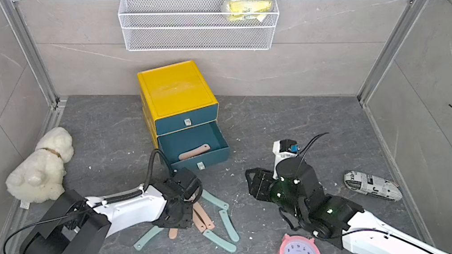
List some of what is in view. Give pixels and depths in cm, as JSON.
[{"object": "white plush dog toy", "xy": [38, 178], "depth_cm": 86.9}]
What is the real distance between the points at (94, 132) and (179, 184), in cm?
50.9
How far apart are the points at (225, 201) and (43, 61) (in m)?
0.791
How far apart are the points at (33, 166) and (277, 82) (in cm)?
86.9
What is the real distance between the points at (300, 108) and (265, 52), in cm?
25.2
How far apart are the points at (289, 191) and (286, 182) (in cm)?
2.2
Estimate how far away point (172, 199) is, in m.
0.668
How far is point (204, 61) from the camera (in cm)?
114.8
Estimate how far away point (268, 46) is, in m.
0.965
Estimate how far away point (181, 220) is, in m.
0.829
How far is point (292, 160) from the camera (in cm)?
64.2
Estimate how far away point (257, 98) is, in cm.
123.6
